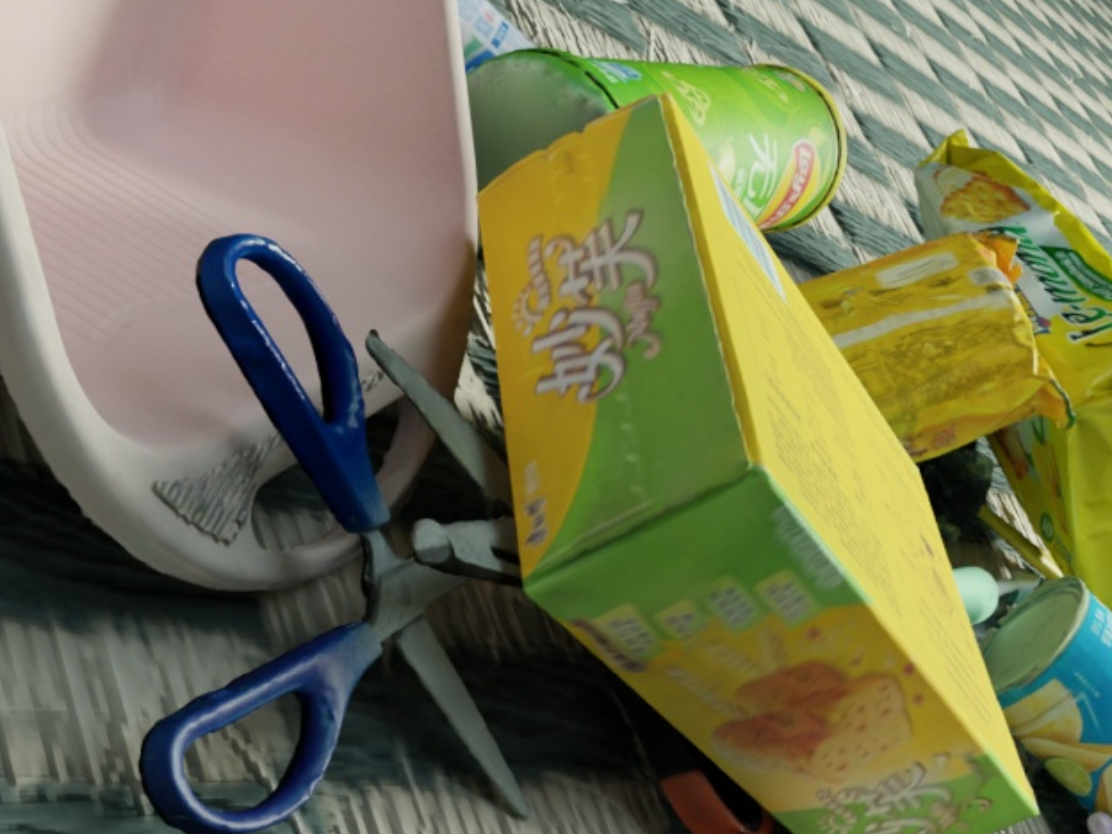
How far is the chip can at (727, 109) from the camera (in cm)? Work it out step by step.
Edges: (471, 125), (845, 154)
Actual size across the view ≈ 14.0 cm
Apparent size = √((845 − 471)² + (154 − 125)²) = 375 px
Focal length ≈ 1640 px
Distance = focal length × actual size / apparent size = 1640 × 14.0 / 375 = 61.2 cm
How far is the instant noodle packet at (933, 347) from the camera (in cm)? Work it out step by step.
Edges: (813, 311), (1016, 245)
Actual size across the view ≈ 9.1 cm
Apparent size = √((1016 − 813)² + (311 − 245)²) = 213 px
Distance = focal length × actual size / apparent size = 1640 × 9.1 / 213 = 70.1 cm
